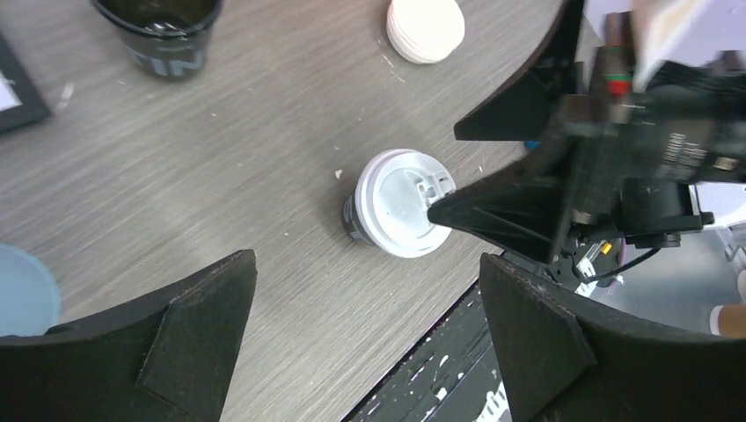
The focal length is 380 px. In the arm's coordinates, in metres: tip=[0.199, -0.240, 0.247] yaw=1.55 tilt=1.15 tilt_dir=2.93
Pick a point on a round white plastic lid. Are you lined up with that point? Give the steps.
Round white plastic lid: at (405, 182)
Spot straight below the gripper: (276, 285)
Offset right in the image ≈ 0.080 m
Offset up in the image ≈ 0.078 m
Image right, in the arm's axes = (cos(yaw), sin(yaw)) = (cos(1.55), sin(1.55)) = (0.021, 1.000)
Image up, in the arm's axes = (-sin(yaw), cos(yaw)) = (-1.000, 0.021)
Move = offset right × image right + offset up × image up = 0.080 × (0.021, 1.000) + 0.078 × (-1.000, 0.021) = (-0.076, 0.082) m
Target = tip + move = (0.199, -0.240) + (-0.076, 0.082) = (0.123, -0.158) m
Distance to move = √((-0.076)² + 0.082²) = 0.112 m
Lined up (within 0.02 m)? 0.112 ≥ 0.02, so no
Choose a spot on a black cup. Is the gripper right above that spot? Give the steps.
Black cup: at (169, 32)
Spot straight below the gripper: (276, 285)
Offset right in the image ≈ -0.099 m
Offset up in the image ≈ 0.167 m
Image right, in the arm's axes = (cos(yaw), sin(yaw)) = (cos(1.55), sin(1.55)) = (0.021, 1.000)
Image up, in the arm's axes = (-sin(yaw), cos(yaw)) = (-1.000, 0.021)
Move = offset right × image right + offset up × image up = -0.099 × (0.021, 1.000) + 0.167 × (-1.000, 0.021) = (-0.169, -0.095) m
Target = tip + move = (0.199, -0.240) + (-0.169, -0.095) = (0.030, -0.335) m
Distance to move = √((-0.169)² + (-0.095)²) = 0.194 m
Lined up (within 0.02 m)? 0.194 ≥ 0.02, so no
